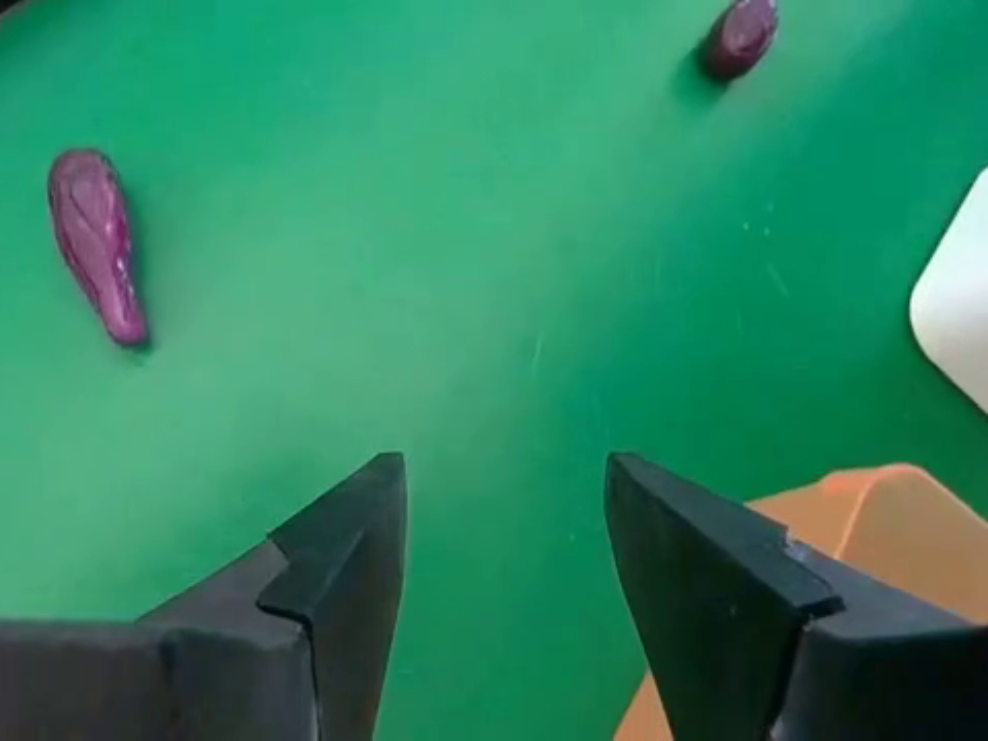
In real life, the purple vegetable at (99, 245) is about 0.056 m long.
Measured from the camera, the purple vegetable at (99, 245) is 0.193 m away.
